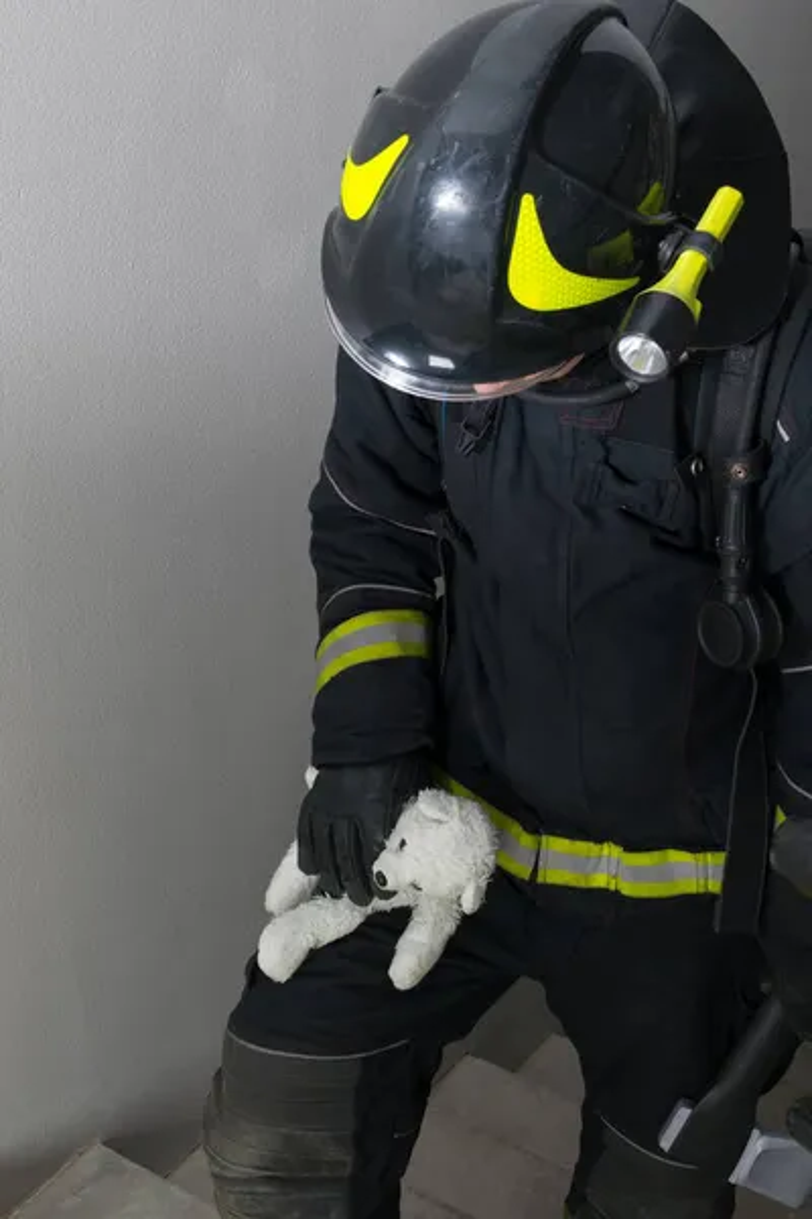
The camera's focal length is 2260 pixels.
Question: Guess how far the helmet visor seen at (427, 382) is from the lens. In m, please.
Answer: 1.819

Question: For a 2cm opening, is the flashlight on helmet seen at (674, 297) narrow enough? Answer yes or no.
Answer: No

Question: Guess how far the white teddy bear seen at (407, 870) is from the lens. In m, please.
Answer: 2.055

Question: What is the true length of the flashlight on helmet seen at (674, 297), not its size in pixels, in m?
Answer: 0.166

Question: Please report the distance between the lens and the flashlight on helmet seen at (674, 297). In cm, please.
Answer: 173.5

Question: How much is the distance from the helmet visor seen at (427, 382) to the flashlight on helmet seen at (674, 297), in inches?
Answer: 8.5

